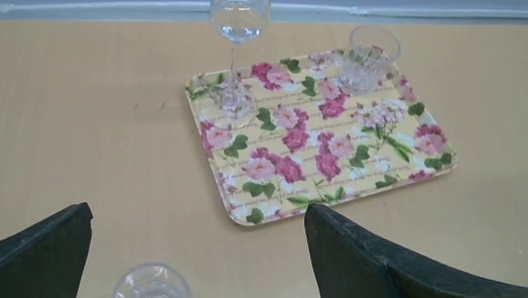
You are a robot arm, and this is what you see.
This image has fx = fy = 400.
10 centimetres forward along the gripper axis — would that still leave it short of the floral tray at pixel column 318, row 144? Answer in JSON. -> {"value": true}
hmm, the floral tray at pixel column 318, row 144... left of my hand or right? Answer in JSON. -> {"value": "right"}
